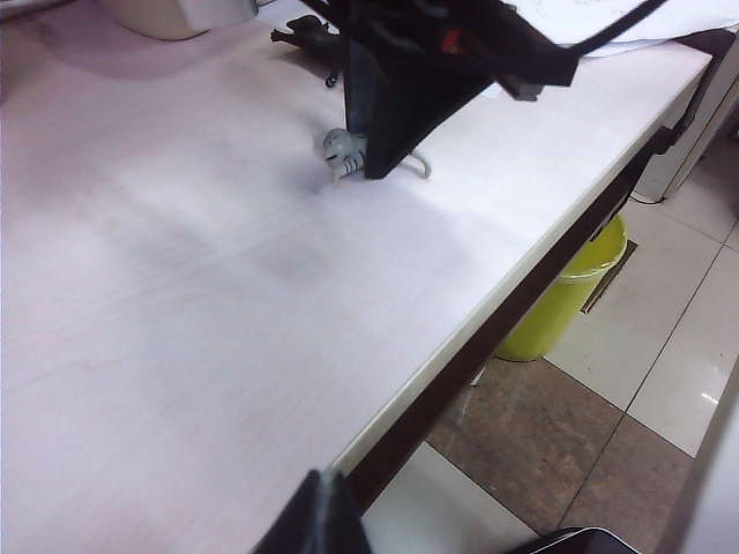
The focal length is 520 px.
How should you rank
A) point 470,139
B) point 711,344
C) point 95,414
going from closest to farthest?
1. point 95,414
2. point 470,139
3. point 711,344

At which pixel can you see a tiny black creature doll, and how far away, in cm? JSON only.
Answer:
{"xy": [303, 35], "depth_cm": 31.6}

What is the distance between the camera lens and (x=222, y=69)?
31.0 cm

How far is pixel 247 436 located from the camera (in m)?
0.172

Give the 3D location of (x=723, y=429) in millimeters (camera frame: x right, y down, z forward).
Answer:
(123, 54, 189)

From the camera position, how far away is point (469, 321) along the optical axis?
208 mm

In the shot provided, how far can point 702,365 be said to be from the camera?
3.437 feet

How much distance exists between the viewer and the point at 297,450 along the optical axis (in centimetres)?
17.1

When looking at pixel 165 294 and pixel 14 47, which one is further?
pixel 14 47

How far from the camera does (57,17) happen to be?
13.24 inches

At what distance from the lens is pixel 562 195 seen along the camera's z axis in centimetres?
25.7

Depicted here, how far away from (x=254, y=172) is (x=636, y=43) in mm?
280

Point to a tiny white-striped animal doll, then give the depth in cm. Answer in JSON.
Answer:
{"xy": [341, 146], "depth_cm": 24.7}

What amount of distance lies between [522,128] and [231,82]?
167 millimetres

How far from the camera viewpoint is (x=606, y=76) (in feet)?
1.083

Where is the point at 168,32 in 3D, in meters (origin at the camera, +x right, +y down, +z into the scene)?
(-0.128, -0.149, 0.320)

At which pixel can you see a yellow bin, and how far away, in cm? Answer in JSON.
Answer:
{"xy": [572, 290], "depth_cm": 84.6}

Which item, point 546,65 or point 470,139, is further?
point 470,139

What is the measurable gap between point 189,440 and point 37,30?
299mm

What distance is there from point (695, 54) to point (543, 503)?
730 mm
